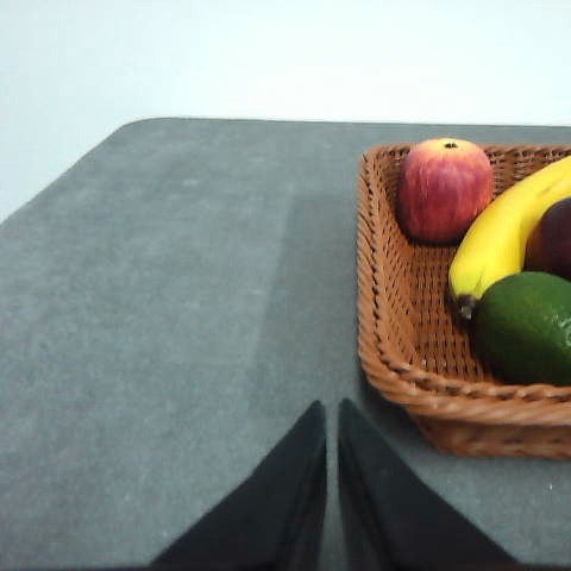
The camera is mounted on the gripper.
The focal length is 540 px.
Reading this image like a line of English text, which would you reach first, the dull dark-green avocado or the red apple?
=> The red apple.
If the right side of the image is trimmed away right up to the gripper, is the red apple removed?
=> Yes.
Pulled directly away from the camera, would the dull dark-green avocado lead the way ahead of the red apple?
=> No.
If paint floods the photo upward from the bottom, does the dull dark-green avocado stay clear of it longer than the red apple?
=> No.
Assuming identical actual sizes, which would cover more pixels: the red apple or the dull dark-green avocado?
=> The dull dark-green avocado.
